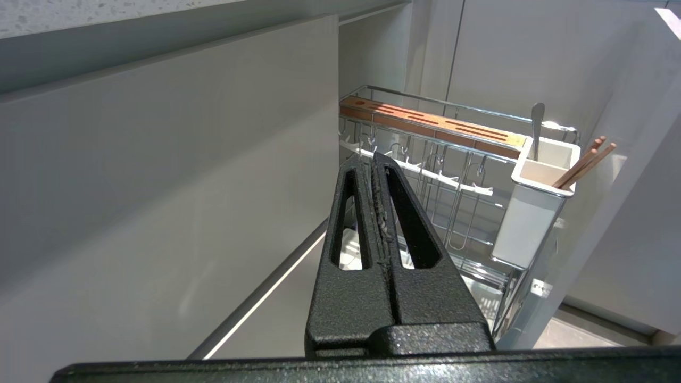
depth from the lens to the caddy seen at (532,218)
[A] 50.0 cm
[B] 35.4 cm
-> [A] 50.0 cm
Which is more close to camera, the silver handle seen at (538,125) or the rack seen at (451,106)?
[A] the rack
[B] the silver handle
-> [B] the silver handle
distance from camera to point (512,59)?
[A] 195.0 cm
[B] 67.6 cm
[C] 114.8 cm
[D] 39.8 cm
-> [B] 67.6 cm
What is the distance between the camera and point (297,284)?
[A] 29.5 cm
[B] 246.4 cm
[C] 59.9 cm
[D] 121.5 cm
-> [C] 59.9 cm
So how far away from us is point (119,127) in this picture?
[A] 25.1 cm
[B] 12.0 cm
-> [A] 25.1 cm
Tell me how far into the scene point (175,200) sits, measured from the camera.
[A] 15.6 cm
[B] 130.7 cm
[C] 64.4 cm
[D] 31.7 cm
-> [D] 31.7 cm
